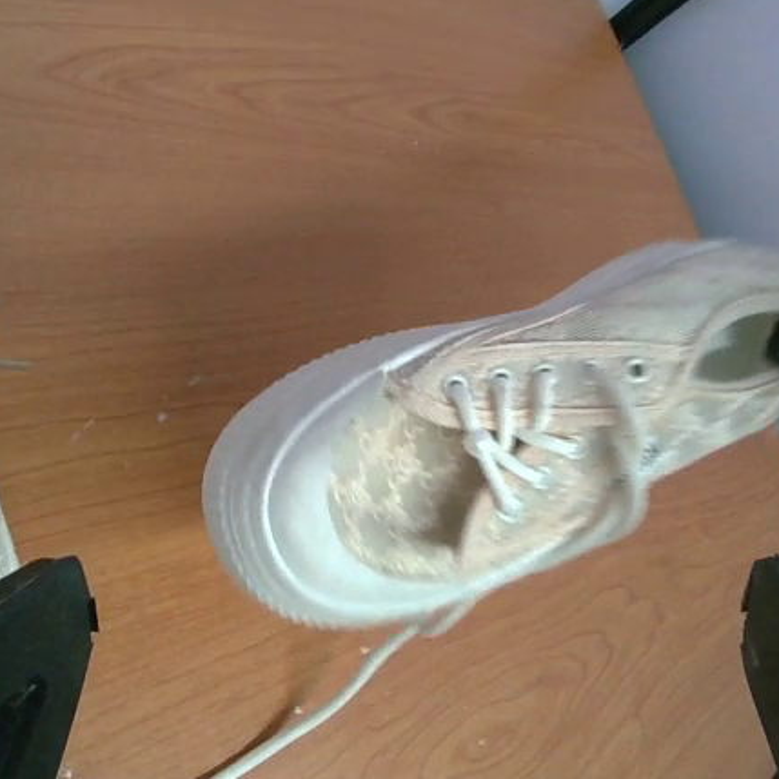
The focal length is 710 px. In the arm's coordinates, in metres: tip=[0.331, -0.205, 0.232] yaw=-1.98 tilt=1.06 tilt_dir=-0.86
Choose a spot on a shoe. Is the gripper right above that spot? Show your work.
Shoe: at (427, 469)
Spot straight below the gripper: (37, 664)
Gap right in the picture ≈ 0.068 m
Gap up in the picture ≈ 0.051 m
Picture right, in the arm's axes = (cos(yaw), sin(yaw)) = (cos(-1.98), sin(-1.98)) = (-0.398, -0.917)
Picture up, in the arm's axes = (-sin(yaw), cos(yaw)) = (0.917, -0.398)
Move = gap right × picture right + gap up × picture up = 0.068 × (-0.398, -0.917) + 0.051 × (0.917, -0.398) = (0.020, -0.083) m
New position = tip + move = (0.331, -0.205) + (0.020, -0.083) = (0.351, -0.288) m
Length of the move = √(0.020² + (-0.083)²) = 0.085 m
Lined up (within 0.02 m)? 0.085 ≥ 0.02, so no
